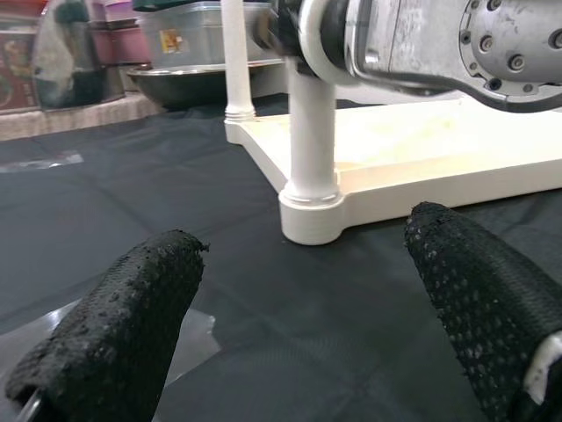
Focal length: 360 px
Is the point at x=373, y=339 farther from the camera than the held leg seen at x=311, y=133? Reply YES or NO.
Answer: NO
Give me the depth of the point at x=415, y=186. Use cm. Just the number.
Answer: 27.4
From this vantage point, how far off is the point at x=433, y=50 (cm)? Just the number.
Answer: 15.5
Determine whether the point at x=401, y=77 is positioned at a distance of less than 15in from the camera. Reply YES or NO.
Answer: YES
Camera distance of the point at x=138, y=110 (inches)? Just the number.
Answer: 38.7
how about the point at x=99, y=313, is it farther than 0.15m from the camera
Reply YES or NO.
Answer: NO
